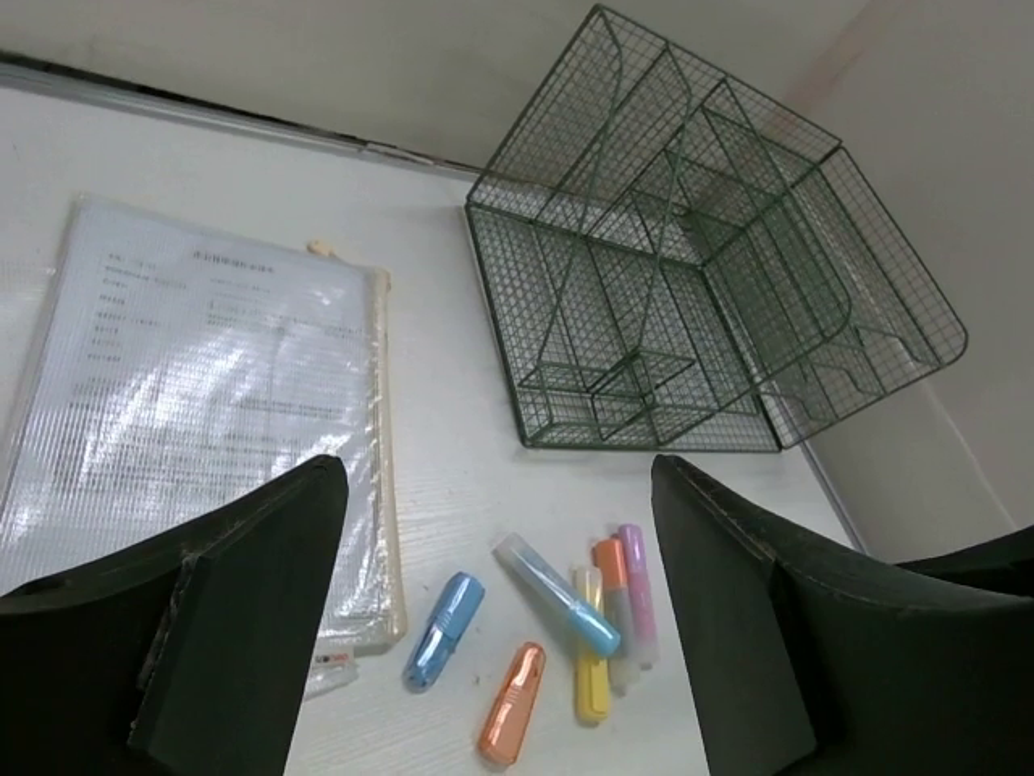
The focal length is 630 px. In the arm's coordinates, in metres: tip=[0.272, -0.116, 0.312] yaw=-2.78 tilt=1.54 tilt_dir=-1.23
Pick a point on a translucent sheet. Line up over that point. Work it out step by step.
Translucent sheet: at (205, 359)
Going straight down, the gripper lands at: (240, 704)
Error right in the picture ~ -0.080 m
Error up in the picture ~ 0.218 m
Picture right, in the arm's axes = (cos(yaw), sin(yaw)) = (cos(-2.78), sin(-2.78)) = (-0.935, -0.354)
Picture up, in the arm's axes = (-sin(yaw), cos(yaw)) = (0.354, -0.935)
Move = error right * picture right + error up * picture up = -0.080 * (-0.935, -0.354) + 0.218 * (0.354, -0.935) = (0.152, -0.176) m
Target = tip + move = (0.272, -0.116) + (0.152, -0.176) = (0.424, -0.292) m
Distance to move = sqrt(0.152**2 + (-0.176)**2) = 0.233 m
Lined up already (within 0.02 m)? 0.233 >= 0.02, so no
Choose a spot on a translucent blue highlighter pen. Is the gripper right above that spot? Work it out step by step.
Translucent blue highlighter pen: at (511, 550)
Going straight down, the gripper lands at: (240, 704)
Error right in the picture ~ 0.171 m
Error up in the picture ~ 0.127 m
Picture right, in the arm's axes = (cos(yaw), sin(yaw)) = (cos(-2.78), sin(-2.78)) = (-0.935, -0.354)
Picture up, in the arm's axes = (-sin(yaw), cos(yaw)) = (0.354, -0.935)
Move = error right * picture right + error up * picture up = 0.171 * (-0.935, -0.354) + 0.127 * (0.354, -0.935) = (-0.115, -0.179) m
Target = tip + move = (0.272, -0.116) + (-0.115, -0.179) = (0.157, -0.295) m
Distance to move = sqrt((-0.115)**2 + (-0.179)**2) = 0.213 m
Lined up (within 0.02 m)? 0.213 >= 0.02, so no
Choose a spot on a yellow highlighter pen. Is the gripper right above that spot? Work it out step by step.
Yellow highlighter pen: at (590, 670)
Going straight down, the gripper lands at: (240, 704)
Error right in the picture ~ 0.242 m
Error up in the picture ~ 0.045 m
Picture right, in the arm's axes = (cos(yaw), sin(yaw)) = (cos(-2.78), sin(-2.78)) = (-0.935, -0.354)
Picture up, in the arm's axes = (-sin(yaw), cos(yaw)) = (0.354, -0.935)
Move = error right * picture right + error up * picture up = 0.242 * (-0.935, -0.354) + 0.045 * (0.354, -0.935) = (-0.210, -0.128) m
Target = tip + move = (0.272, -0.116) + (-0.210, -0.128) = (0.062, -0.244) m
Distance to move = sqrt((-0.210)**2 + (-0.128)**2) = 0.246 m
Lined up (within 0.02 m)? 0.246 >= 0.02, so no
